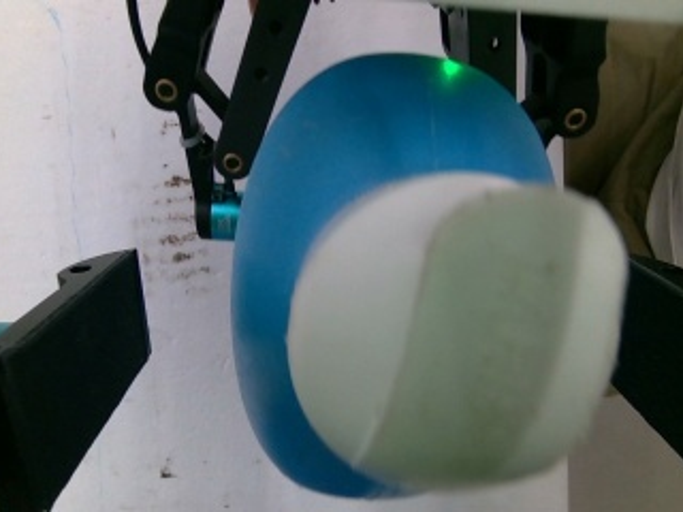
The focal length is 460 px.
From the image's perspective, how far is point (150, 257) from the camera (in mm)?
275

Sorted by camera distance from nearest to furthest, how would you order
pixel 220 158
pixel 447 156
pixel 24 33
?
1. pixel 447 156
2. pixel 220 158
3. pixel 24 33

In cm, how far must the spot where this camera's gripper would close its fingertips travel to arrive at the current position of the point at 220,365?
19.9

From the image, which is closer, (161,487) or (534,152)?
(534,152)

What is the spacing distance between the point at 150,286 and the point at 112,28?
15.5cm

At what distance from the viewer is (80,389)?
0.073 meters

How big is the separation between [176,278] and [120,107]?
0.107 metres

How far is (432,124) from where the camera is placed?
0.066 m

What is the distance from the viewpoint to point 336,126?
2.65 inches

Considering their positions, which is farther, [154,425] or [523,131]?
[154,425]

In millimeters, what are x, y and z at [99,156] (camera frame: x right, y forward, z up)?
(-144, 269, 59)

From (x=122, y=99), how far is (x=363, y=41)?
0.488ft

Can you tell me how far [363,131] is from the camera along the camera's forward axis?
0.215 feet

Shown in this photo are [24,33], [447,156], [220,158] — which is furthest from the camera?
[24,33]

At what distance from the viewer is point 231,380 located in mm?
283

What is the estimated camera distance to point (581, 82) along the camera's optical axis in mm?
113

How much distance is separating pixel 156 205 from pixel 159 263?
1.36 inches

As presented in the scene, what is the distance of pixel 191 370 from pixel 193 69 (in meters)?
0.217

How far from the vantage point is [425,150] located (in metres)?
0.063

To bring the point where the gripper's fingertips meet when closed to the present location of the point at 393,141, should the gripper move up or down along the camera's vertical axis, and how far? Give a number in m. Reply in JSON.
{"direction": "up", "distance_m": 0.018}

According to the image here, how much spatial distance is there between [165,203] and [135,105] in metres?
0.061

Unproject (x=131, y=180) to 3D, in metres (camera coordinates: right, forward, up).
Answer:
(-0.126, 0.272, 0.045)

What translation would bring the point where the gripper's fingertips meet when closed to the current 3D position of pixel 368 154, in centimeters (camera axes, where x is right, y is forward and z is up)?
(-0.2, -4.8, 1.6)

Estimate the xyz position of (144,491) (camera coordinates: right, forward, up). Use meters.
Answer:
(-0.123, 0.281, -0.146)

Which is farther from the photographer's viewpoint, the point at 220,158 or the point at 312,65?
the point at 312,65

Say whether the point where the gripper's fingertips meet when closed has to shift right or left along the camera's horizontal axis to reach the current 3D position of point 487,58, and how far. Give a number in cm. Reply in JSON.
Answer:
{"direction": "right", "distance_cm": 2.8}

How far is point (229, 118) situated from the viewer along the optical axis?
0.363 feet
